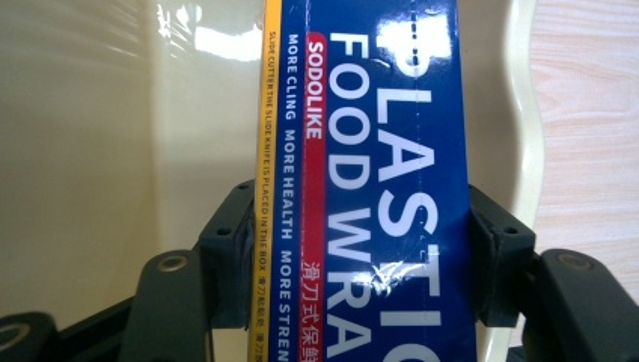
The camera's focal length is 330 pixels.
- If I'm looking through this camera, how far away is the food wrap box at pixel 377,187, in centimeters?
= 8.1
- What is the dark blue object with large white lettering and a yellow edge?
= A box of plastic food wrap
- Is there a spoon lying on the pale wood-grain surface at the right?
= No, there is no spoon on that surface.
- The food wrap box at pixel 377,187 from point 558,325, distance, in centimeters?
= 4.4
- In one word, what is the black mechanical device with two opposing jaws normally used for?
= Gripping
